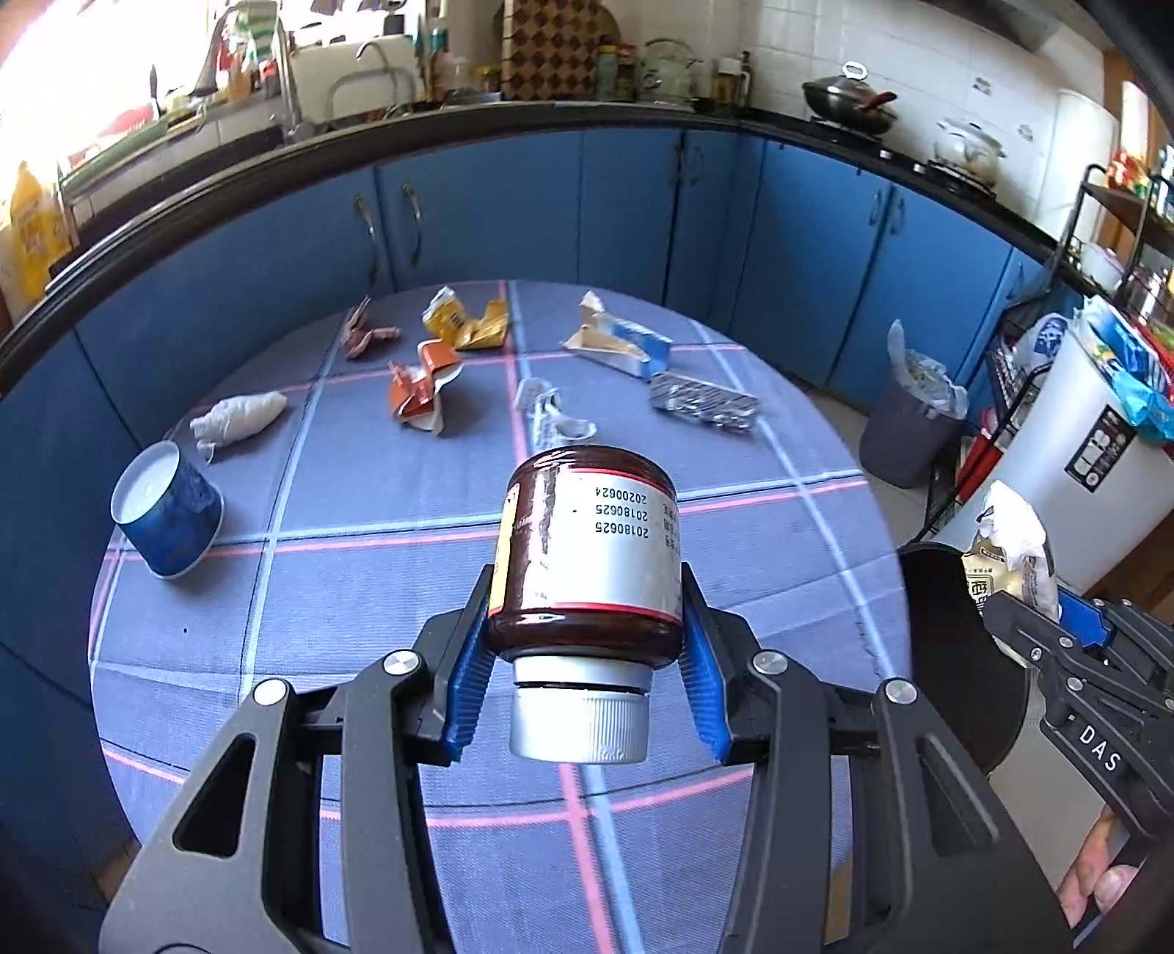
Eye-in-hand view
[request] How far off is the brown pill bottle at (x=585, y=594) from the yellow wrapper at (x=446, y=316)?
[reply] Approx. 32.2 centimetres.
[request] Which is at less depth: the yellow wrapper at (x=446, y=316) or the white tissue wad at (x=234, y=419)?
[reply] The white tissue wad.
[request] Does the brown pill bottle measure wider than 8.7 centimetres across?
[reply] No.
